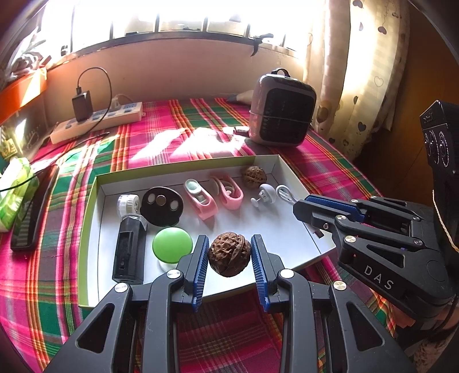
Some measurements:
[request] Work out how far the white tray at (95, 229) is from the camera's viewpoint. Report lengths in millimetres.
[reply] about 143 mm
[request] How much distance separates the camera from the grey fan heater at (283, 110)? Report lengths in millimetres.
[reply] about 264 mm
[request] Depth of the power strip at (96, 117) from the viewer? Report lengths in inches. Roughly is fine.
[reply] about 12 in
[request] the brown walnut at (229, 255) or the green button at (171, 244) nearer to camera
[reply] the brown walnut
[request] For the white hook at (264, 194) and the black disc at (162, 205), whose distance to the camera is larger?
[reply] the white hook
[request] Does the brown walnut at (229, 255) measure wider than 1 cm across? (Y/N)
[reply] Y
